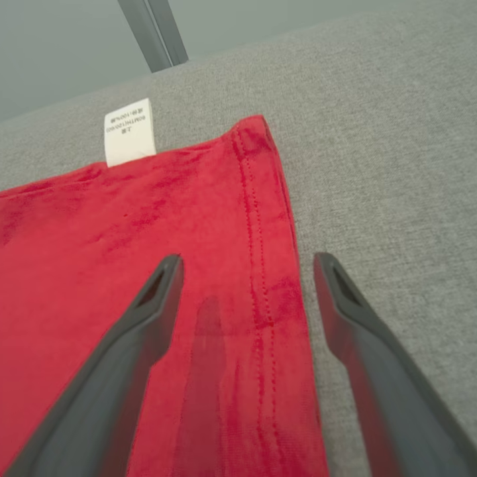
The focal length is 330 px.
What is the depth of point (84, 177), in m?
0.19
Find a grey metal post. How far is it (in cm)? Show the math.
Pixel: (153, 33)
Opposite edges: (134, 37), (175, 22)
Apparent size = sqrt((175 - 134)**2 + (37 - 22)**2) = 44 px
True size ~ 6.7 cm
Distance = focal length * true size / apparent size = 330 * 6.7 / 44 = 50.2 cm
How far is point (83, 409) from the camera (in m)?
0.06
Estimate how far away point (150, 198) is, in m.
0.17
